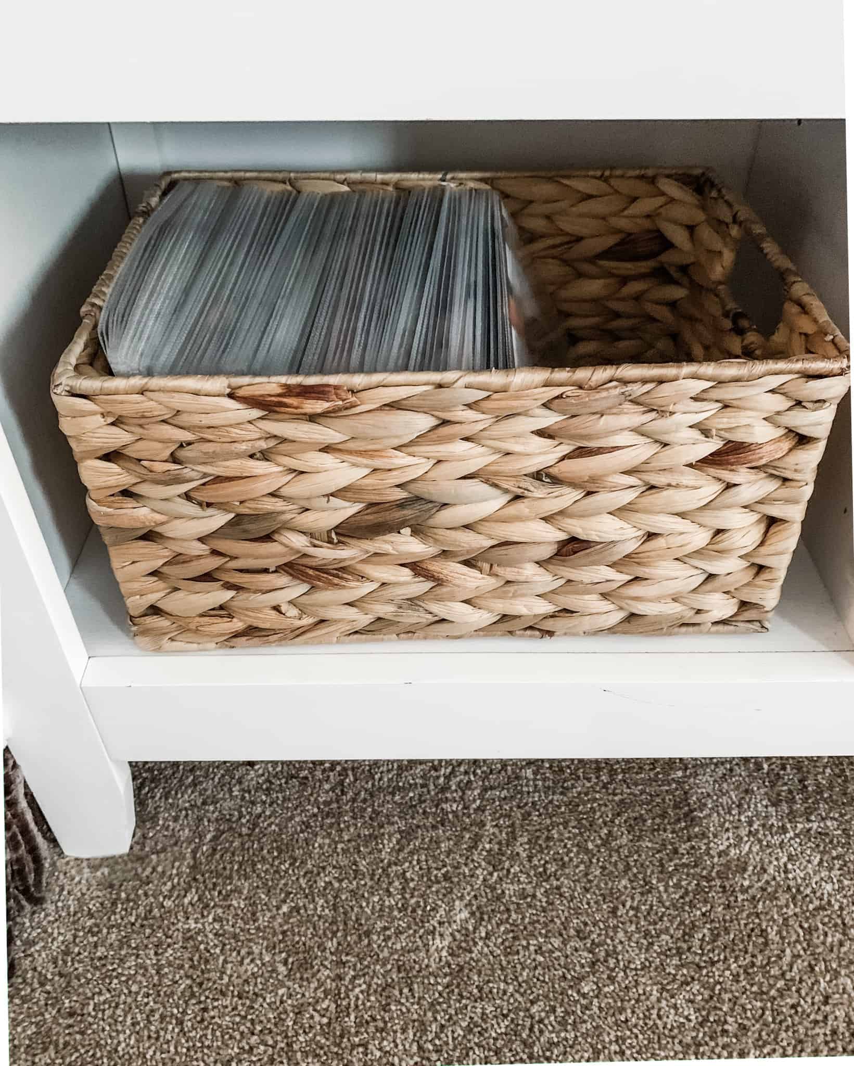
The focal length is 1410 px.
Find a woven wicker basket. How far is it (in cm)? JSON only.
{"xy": [479, 452], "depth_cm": 72.0}
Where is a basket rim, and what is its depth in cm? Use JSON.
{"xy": [494, 380], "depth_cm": 68.9}
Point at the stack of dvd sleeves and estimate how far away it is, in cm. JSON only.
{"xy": [317, 282], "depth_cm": 81.2}
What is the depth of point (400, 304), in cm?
78.9
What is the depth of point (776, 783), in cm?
93.7
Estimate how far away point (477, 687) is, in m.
0.797
